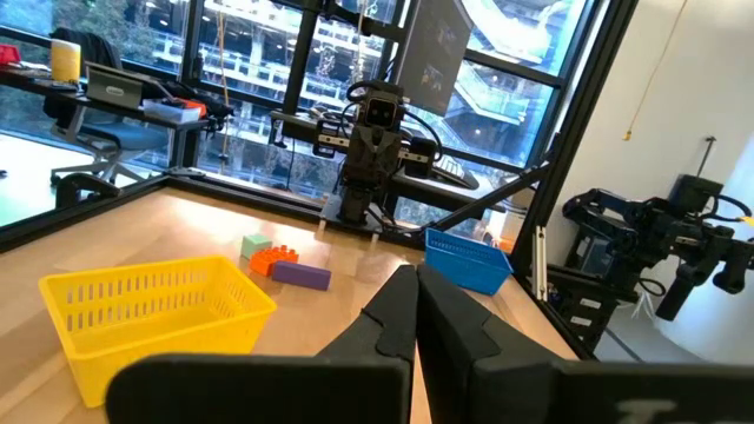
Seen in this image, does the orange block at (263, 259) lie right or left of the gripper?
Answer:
Left
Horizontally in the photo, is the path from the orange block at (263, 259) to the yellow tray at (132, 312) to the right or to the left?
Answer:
Left
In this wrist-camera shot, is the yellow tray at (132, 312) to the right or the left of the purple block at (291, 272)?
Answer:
Left
